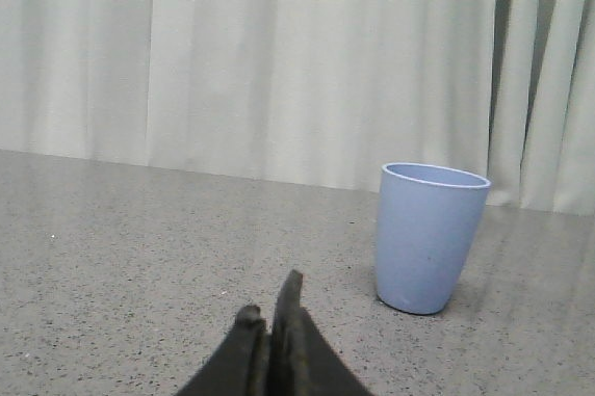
Q: how wide is the blue cup at x=431, y=205, more than 40 millimetres?
a: Yes b: No
A: a
Q: Figure out the length of the blue cup at x=431, y=205.
a: 35 millimetres b: 65 millimetres c: 121 millimetres
A: c
Q: please estimate depth for the blue cup at x=431, y=205
a: 164 millimetres b: 764 millimetres c: 76 millimetres d: 354 millimetres
A: d
